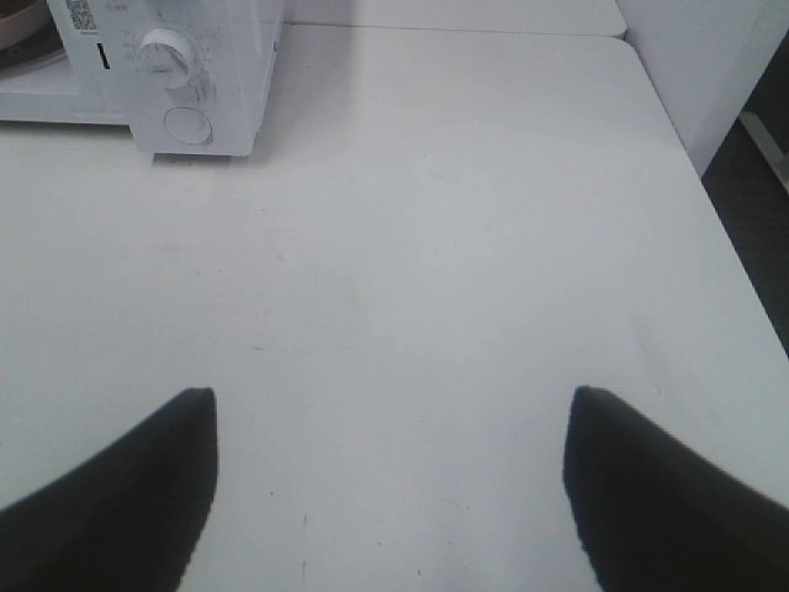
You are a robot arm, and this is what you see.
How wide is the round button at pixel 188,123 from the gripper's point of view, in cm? 3.5 centimetres.
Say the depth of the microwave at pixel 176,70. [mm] 432 millimetres.
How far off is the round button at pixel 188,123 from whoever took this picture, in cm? 48.6 centimetres.
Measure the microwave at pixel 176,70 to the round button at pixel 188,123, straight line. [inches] 2.4 inches.
